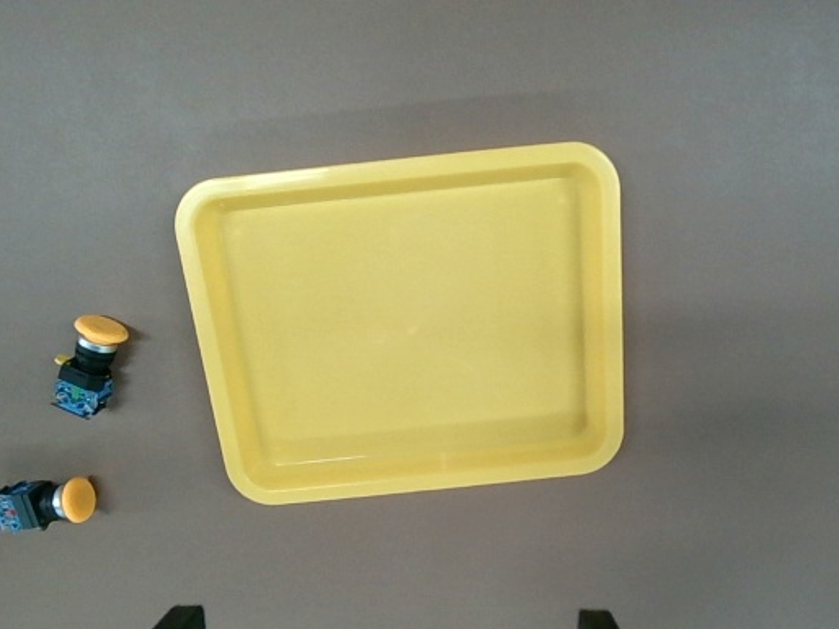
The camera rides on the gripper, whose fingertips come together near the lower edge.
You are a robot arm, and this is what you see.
[request] After going 70 cm forward, am I still short of the yellow tray at (410, 319)?
[reply] Nope.
[request] Which direction, up or down in its own view, must the hand go to point right at the yellow tray at (410, 319)?
[reply] Move up in the image.
[request] What is the lateral distance, with direction, from the gripper tips to the yellow button at (102, 330)? Report lengths in cm.
[reply] Just about 25.4 cm left.
[request] If the end effector travels 20 cm straight along where it's pointed, does it stop short of the yellow button at (102, 330)?
[reply] Yep.
[request] How much should the hand move up or down, in its own frame, to line up with the yellow button at (102, 330)? Report lengths in cm.
[reply] Moving 7.1 cm up aligns it.
